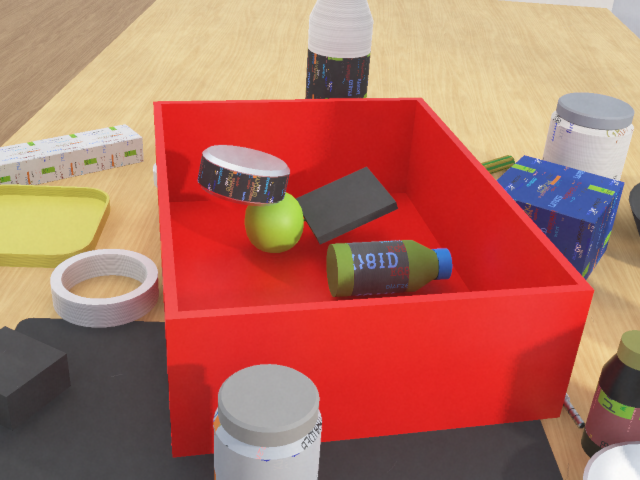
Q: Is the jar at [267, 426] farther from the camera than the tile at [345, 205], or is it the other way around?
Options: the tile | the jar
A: the tile
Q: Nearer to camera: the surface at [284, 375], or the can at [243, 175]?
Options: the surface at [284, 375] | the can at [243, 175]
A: the surface at [284, 375]
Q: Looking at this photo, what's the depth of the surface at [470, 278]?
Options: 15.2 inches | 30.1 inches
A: 30.1 inches
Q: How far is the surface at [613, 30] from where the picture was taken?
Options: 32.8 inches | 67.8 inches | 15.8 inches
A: 67.8 inches
